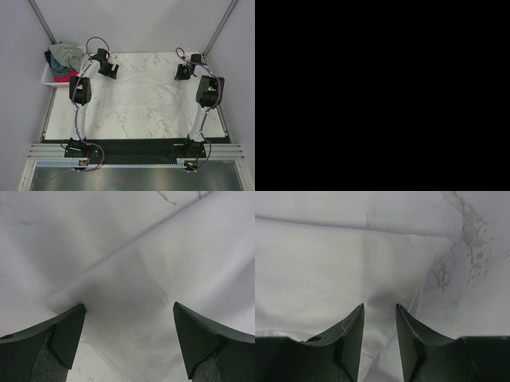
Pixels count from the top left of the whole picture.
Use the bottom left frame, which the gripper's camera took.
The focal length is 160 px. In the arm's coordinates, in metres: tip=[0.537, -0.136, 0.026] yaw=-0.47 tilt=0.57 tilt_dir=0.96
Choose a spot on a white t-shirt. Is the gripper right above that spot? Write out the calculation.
White t-shirt: at (159, 270)
Spot straight below the gripper: (127, 302)
Gap right in the image ≈ 0.032 m
Gap up in the image ≈ 0.033 m
Image right, in the arm's axes = (cos(yaw), sin(yaw)) = (cos(-0.47), sin(-0.47)) = (0.892, -0.453)
Image up, in the arm's axes = (-sin(yaw), cos(yaw)) = (0.453, 0.892)
Move = gap right × image right + gap up × image up = 0.032 × (0.892, -0.453) + 0.033 × (0.453, 0.892) = (0.043, 0.015) m
New position = tip + move = (0.537, -0.136) + (0.043, 0.015) = (0.580, -0.121) m
Length of the move = √(0.043² + 0.015²) = 0.046 m
Lined up (within 0.02 m)? 0.046 ≥ 0.02, so no
